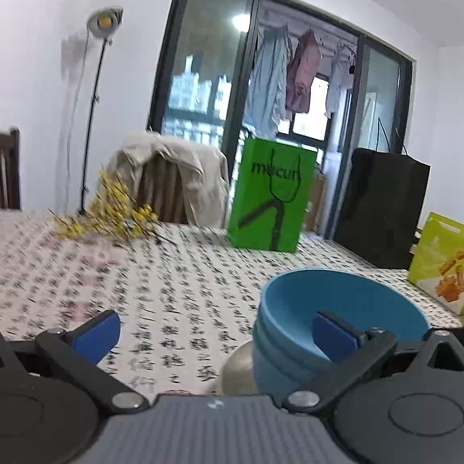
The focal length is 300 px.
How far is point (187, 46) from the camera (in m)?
2.035
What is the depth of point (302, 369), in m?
0.185
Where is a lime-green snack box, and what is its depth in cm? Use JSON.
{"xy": [446, 265], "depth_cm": 60.8}
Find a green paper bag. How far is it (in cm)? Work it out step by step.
Position in the image: (276, 174)
Opposite edges: (262, 249), (281, 144)
Span in pixels = √((281 − 262)² + (249 − 144)²) = 107 px
Actual span ≈ 27.7 cm
Depth = focal length × actual span ÷ span in pixels = 300 × 27.7 ÷ 107 = 77.7 cm
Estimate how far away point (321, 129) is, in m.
4.169
